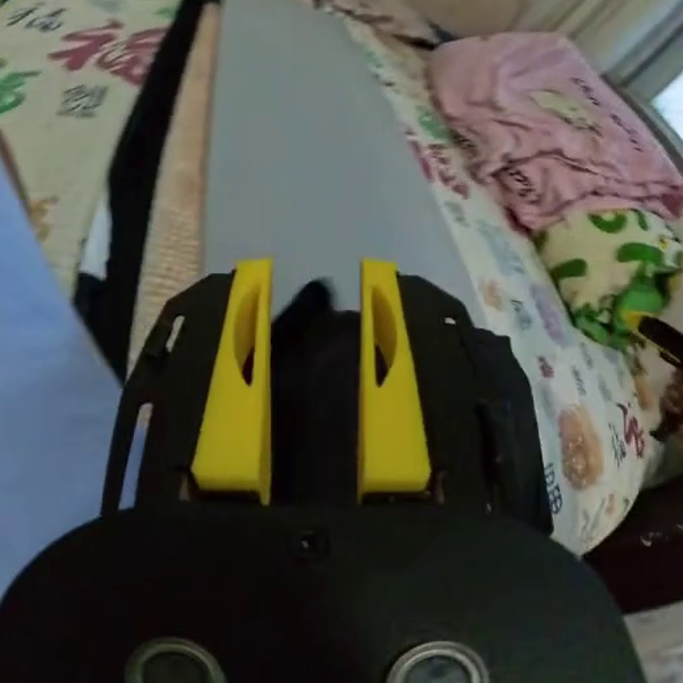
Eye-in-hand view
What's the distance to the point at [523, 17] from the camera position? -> 175.8 cm, roughly.
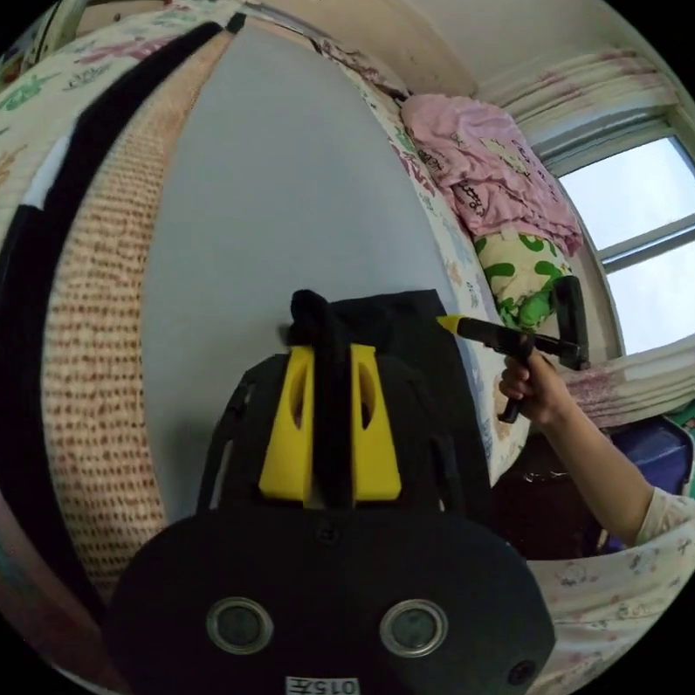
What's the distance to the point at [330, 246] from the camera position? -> 28.2 cm, roughly.
